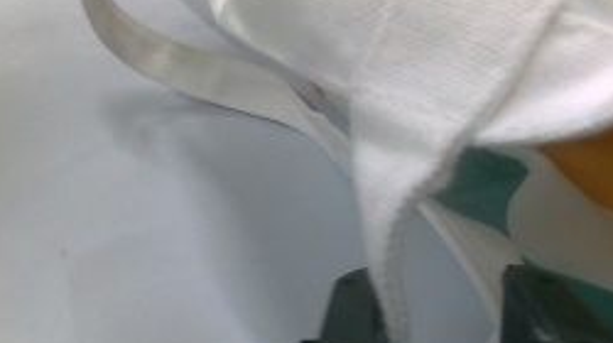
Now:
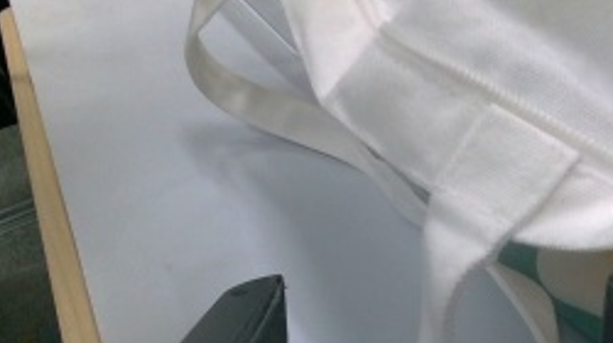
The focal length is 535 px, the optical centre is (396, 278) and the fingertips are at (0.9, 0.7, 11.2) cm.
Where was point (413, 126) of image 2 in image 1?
[314, 5]
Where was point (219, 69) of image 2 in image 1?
[132, 25]
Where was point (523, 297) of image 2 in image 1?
[475, 257]
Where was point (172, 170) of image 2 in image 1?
[85, 141]
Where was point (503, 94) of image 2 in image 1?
out of view
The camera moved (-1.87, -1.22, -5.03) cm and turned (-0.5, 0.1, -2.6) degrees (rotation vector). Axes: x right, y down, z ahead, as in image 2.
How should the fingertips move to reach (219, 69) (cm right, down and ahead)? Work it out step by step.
Same point in image 1: (132, 25)
Lens distortion: small
Without the rotation = (132, 25) rotated by (0.5, -0.1, 2.6) degrees = (142, 7)
Shift in x = 142 - 219 = -77 px
Pixels from centre = 142 - 396 = -254 px
Depth = (focal length · move right - pixels from centre · move ahead) / shift = (535 · (-1.87) - (-254) · (-5.03)) / (-77) = (-1000.45 - 1277.62) / (-77) = -2278.07 / (-77) = 29.6 cm
Right of the camera ≈ -9.9 cm
Down from the camera ≈ -11.7 cm
From the fingertips = (right, down, depth) - fingertips = (-9.9, -11.7, 29.6) - (0.9, 0.7, 11.2) = (-10.8, -12.4, 18.4) cm
Between the fingers? no
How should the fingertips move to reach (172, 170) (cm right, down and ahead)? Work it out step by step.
Same point in image 1: (85, 141)
Lens distortion: small
Without the rotation = (85, 141) rotated by (0.5, -0.1, 2.6) degrees = (90, 122)
Shift in x = 90 - 172 = -82 px
Pixels from centre = 90 - 396 = -306 px
Depth = (focal length · move right - pixels from centre · move ahead) / shift = (535 · (-1.87) - (-306) · (-5.03)) / (-82) = (-1000.45 - 1539.18) / (-82) = -2539.63 / (-82) = 31.0 cm
Right of the camera = (x - centre x) · depth / focal length = (172 - 396) · 31.0 / 535 = -13.0 cm
Down from the camera = (y - centre y) · depth / focal length = (170 - 278) · 31.0 / 535 = -6.3 cm
From the fingertips = (right, down, depth) - fingertips = (-13.0, -6.3, 31.0) - (0.9, 0.7, 11.2) = (-13.9, -7.0, 19.8) cm
Between the fingers? no
